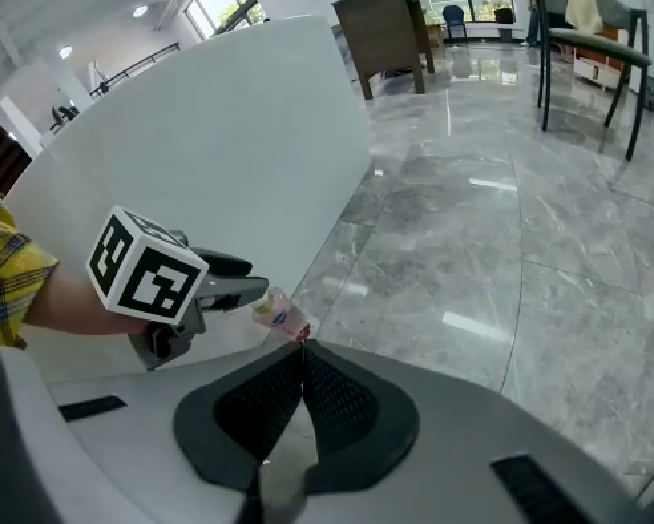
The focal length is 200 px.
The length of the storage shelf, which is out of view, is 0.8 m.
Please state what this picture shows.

The picture shows a close view from a gripper in a room with a glossy grey tiled floor, where a second hand-held gripper bearing a cube with black and white markers is near a small, partly transparent pinkish item.

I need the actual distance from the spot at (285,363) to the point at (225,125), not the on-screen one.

about 36.0 centimetres

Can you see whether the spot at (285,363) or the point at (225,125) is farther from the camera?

the point at (225,125)

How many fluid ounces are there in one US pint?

16 US fluid ounces.

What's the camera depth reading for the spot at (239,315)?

about 41.4 centimetres

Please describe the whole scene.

In the foreground are the dark jaws of a gripper, and to the left an arm in a yellow plaid sleeve is beside another gripper fitted with a cube of black and white patterns. A small, partly transparent pinkish item lies between the two grippers, next to a smooth white curved surface. Beyond them, a shiny grey tiled floor extends towards chairs and bright windows in the background.

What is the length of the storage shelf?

The length of the storage shelf is 0.8 m.

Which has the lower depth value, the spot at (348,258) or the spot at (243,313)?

the spot at (243,313)

